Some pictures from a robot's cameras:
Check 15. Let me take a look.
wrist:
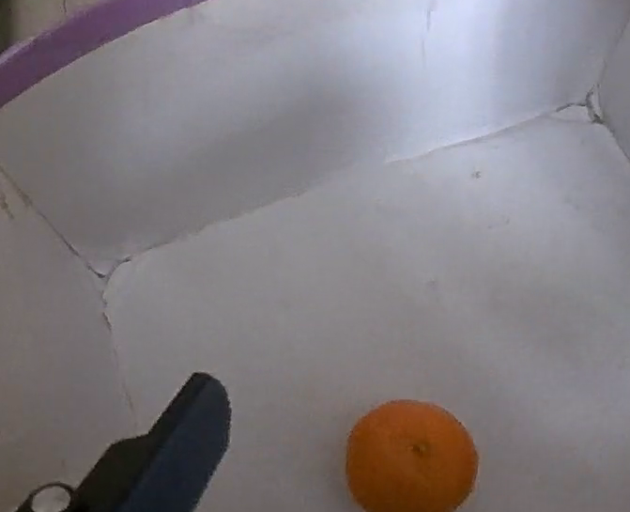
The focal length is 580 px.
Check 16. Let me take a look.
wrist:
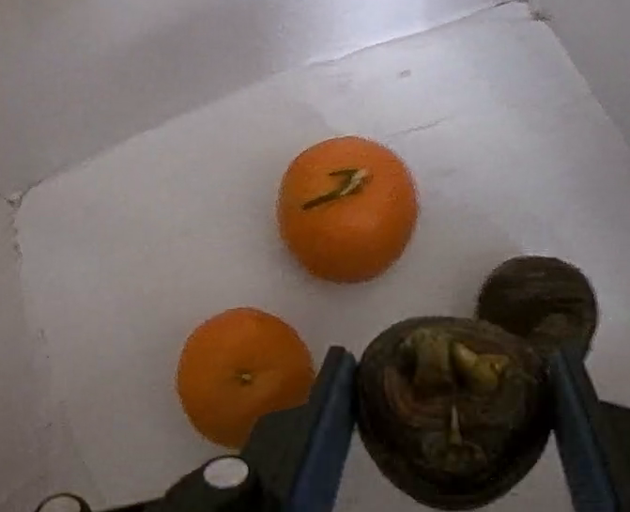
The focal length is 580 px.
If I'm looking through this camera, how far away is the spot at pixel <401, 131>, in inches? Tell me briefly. The spot at pixel <401, 131> sits 8.4 in from the camera.
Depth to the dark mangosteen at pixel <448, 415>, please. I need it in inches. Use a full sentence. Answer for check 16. The camera sees the dark mangosteen at pixel <448, 415> at a depth of 4.0 in.
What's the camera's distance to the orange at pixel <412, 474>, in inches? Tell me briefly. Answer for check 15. The depth of the orange at pixel <412, 474> is 6.7 in.
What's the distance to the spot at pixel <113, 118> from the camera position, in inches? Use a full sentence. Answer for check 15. The spot at pixel <113, 118> has a depth from the camera of 6.8 in.
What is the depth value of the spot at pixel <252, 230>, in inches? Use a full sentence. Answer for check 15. Along the camera's viewing axis, the spot at pixel <252, 230> is 9.4 in out.
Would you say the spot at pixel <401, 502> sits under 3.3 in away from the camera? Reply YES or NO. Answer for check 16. NO.
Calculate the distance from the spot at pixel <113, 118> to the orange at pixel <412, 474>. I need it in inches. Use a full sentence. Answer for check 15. The direct distance between the spot at pixel <113, 118> and the orange at pixel <412, 474> works out to 5.7 in.
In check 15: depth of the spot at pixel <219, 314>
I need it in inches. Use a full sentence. From where the picture was taken, the spot at pixel <219, 314> is about 8.9 in away.
